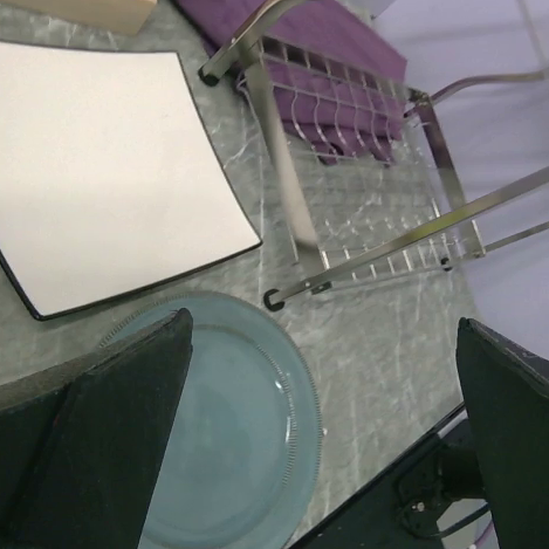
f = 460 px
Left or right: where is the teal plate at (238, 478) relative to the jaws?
left

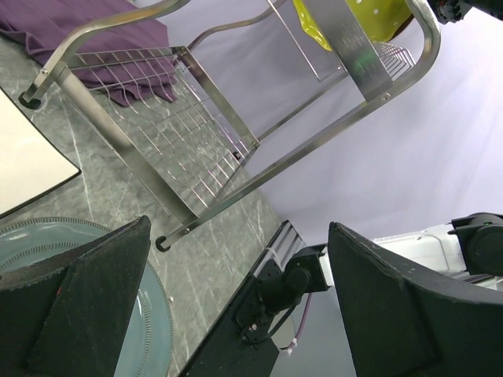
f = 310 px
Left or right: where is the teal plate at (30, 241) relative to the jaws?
left

